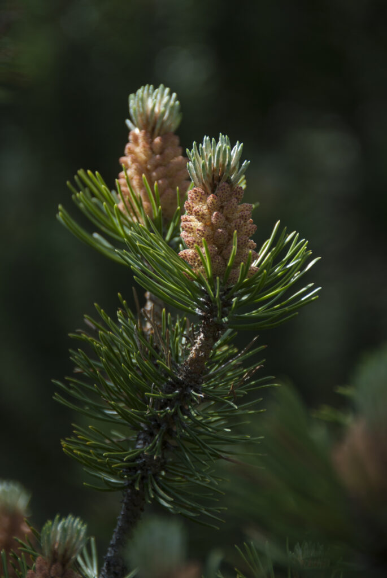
Q: 1 centimeter wide hole, the conifer apex at (216, 164) pass or not
A. No B. Yes
A: A.
Q: Before the grasp: does the pollen cone cluster at (152, 151) fit within a 4 centimeters grip aperture?
A. No B. Yes
A: B.
Q: What is the true length of the pollen cone cluster at (152, 151), not its size in pixels?
A. 5.1 centimeters B. 1.1 centimeters C. 2.4 centimeters
A: A.
Q: Before I do anything, I need to know how wide the male pollen cone at (218, 230) is.
A. 4.4 centimeters B. 2.4 centimeters C. 1.3 centimeters
A: B.
Q: Which has the lower depth value, the pollen cone cluster at (152, 151) or the male pollen cone at (218, 230)?
A. the male pollen cone B. the pollen cone cluster
A: A.
